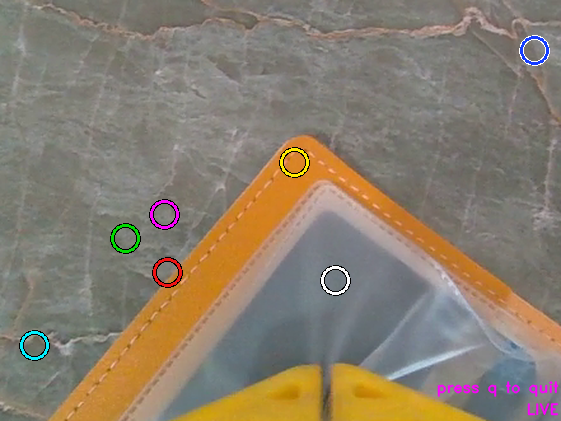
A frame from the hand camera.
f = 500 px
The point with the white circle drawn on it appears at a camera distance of 108 millimetres.
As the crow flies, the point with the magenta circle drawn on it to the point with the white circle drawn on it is 41 millimetres.
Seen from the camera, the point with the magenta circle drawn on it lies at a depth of 116 millimetres.
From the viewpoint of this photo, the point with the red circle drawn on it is 112 millimetres away.
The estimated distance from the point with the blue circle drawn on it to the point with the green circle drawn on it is 108 millimetres.
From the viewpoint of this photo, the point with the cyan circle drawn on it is 111 millimetres away.
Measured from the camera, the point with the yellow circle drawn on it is 116 millimetres away.
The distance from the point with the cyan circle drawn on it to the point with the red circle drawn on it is 31 millimetres.
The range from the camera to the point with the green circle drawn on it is 115 millimetres.
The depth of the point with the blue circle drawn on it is 117 millimetres.
